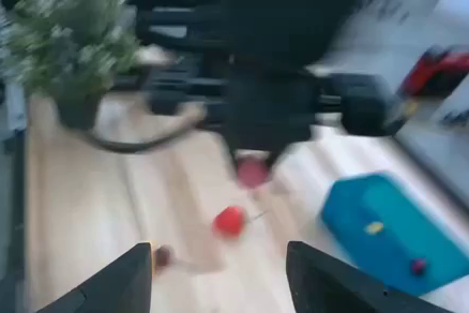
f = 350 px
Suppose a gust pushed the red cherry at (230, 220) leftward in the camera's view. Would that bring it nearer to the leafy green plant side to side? yes
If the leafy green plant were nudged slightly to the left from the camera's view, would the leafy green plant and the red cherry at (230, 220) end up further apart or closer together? further apart
